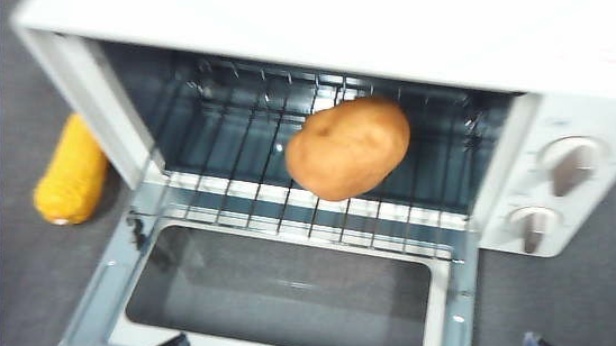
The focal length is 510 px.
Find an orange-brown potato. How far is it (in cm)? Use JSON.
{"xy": [346, 148], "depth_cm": 33.2}
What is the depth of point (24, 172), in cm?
47.3
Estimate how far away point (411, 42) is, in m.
0.276
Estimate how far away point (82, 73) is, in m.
0.315
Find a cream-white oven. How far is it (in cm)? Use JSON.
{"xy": [335, 27], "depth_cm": 28.0}
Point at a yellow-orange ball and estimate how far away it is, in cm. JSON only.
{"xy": [71, 172], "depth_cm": 43.2}
